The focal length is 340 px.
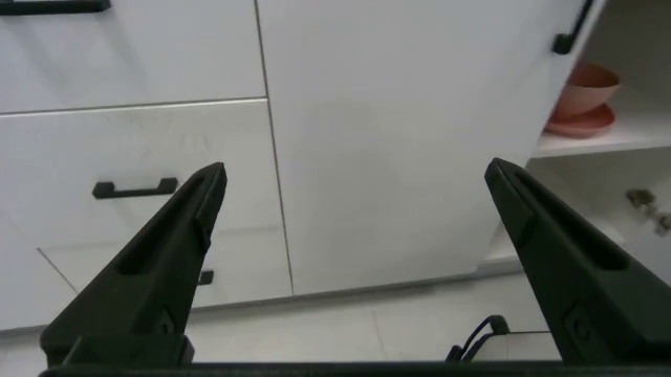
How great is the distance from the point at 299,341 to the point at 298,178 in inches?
15.56

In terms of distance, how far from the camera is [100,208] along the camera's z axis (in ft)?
1.56

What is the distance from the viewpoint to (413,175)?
518 mm

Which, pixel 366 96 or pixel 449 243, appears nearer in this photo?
pixel 366 96

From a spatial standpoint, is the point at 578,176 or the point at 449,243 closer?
the point at 449,243

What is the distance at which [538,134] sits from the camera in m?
0.51

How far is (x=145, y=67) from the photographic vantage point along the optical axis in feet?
1.20

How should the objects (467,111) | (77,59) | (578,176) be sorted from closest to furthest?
(77,59) → (467,111) → (578,176)

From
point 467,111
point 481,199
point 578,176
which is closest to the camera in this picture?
point 467,111

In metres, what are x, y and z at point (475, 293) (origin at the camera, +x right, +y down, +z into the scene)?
(0.326, 0.233, 0.793)

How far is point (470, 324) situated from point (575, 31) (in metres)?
0.58

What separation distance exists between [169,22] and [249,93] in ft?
0.34

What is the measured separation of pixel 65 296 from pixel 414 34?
2.299 feet

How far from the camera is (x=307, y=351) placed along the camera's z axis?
2.268ft

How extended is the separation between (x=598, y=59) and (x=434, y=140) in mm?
611

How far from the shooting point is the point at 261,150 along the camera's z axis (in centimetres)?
44.5

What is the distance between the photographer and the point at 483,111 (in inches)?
18.41

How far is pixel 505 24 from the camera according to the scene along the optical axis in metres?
0.40

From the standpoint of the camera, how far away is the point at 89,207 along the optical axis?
0.47 metres

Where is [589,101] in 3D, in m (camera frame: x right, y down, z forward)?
(0.427, -0.155, 0.570)

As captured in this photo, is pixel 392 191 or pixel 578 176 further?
pixel 578 176

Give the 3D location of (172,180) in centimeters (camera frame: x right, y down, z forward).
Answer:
(-21.3, -1.7, 45.0)

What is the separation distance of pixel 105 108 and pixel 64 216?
19.6cm
